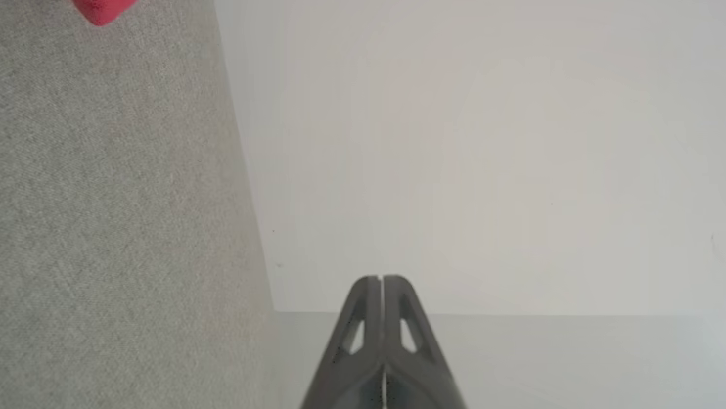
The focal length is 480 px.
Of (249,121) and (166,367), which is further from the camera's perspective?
(249,121)

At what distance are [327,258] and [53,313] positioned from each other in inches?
22.08

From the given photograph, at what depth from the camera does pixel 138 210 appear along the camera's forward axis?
237 mm

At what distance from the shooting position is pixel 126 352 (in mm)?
230

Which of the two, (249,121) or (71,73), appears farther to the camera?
(249,121)

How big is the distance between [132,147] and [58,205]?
0.054 meters

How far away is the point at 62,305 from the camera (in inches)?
7.41

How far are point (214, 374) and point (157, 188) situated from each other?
14.9 cm

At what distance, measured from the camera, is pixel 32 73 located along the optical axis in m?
0.172

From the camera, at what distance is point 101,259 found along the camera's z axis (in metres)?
0.212

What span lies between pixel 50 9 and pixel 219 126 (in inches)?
6.42

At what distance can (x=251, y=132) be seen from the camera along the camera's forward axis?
0.646 metres

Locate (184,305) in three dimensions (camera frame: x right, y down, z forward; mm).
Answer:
(-104, 59, 285)

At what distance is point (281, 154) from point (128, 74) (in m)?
0.435

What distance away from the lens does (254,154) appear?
66.5 cm

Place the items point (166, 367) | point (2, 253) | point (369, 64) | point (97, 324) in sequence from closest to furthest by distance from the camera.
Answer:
1. point (2, 253)
2. point (97, 324)
3. point (166, 367)
4. point (369, 64)

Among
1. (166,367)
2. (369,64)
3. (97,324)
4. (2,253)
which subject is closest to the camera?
(2,253)

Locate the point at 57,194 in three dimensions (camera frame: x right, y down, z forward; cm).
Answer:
(-11.5, -0.4, 18.5)

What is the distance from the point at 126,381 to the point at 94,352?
3.1 centimetres

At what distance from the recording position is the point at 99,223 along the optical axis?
0.210 meters

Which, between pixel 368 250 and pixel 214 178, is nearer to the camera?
pixel 214 178

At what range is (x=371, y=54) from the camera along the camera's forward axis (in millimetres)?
558

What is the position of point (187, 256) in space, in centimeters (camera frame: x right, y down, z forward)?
(-10.4, 3.1, 28.9)
